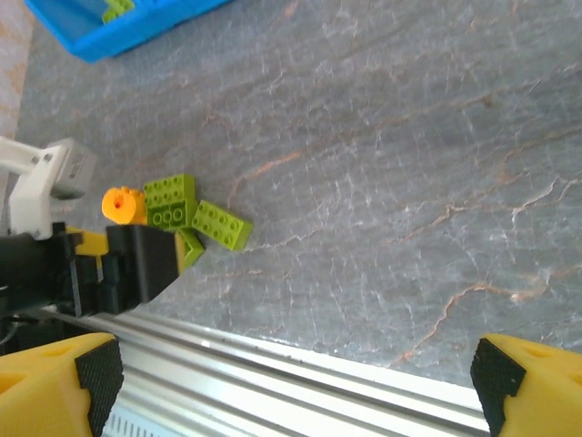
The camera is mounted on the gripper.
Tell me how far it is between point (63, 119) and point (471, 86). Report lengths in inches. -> 23.1 in.
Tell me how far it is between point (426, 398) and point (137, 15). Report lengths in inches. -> 20.3 in.
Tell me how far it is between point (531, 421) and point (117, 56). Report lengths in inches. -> 24.1 in.
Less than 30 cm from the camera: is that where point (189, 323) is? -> No.
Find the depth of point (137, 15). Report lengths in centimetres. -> 43.2 cm.
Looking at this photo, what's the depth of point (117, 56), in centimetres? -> 52.1 cm.
